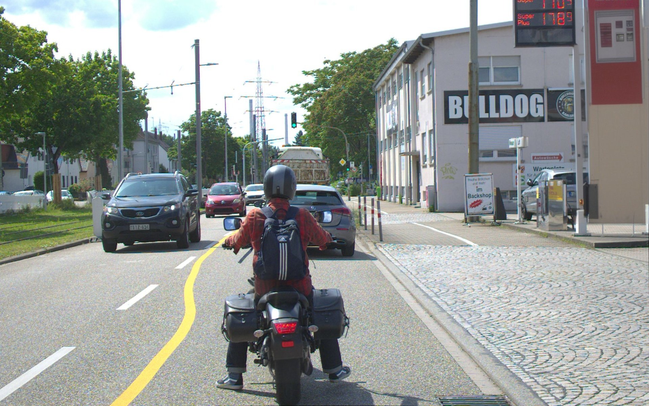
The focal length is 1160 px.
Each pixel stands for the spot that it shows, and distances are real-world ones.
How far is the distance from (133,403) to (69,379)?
1159 mm

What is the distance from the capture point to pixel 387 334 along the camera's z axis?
11.7m

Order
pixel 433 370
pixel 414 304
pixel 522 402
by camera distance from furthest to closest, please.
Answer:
pixel 414 304 → pixel 433 370 → pixel 522 402

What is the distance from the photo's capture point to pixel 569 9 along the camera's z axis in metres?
25.0

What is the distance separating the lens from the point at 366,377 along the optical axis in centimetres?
918

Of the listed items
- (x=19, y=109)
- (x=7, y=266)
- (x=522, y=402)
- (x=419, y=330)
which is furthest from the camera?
(x=19, y=109)

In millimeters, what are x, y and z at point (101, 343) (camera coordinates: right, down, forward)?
(-2094, 1360, 10977)

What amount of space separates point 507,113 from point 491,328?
38.3 metres

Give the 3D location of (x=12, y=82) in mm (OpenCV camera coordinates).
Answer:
(-15256, -5686, 56978)

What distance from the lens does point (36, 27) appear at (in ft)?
193

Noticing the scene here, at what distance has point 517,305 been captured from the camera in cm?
1361

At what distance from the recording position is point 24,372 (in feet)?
30.4

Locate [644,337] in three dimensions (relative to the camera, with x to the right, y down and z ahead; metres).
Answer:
(2.95, 1.26, 10.63)

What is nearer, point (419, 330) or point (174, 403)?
point (174, 403)

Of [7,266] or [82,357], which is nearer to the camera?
[82,357]

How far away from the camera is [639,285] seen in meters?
15.3

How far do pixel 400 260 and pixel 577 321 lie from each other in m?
9.57

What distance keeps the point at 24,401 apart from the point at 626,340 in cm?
533

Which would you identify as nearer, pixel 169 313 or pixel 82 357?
pixel 82 357

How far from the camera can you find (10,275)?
19.3m

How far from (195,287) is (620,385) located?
29.1ft

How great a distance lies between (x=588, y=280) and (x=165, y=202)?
11.7 m

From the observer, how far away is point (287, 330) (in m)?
7.35
